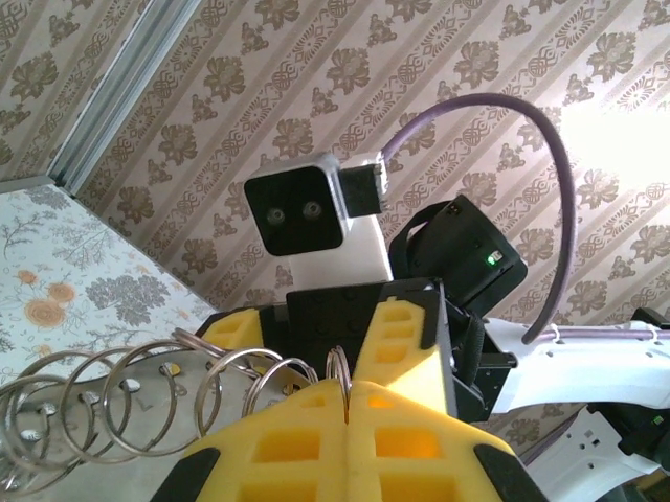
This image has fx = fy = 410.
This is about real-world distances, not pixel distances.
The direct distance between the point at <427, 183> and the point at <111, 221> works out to 559 millimeters.
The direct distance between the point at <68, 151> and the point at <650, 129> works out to 927 millimeters.
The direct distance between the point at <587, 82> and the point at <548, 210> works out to 201 millimeters.
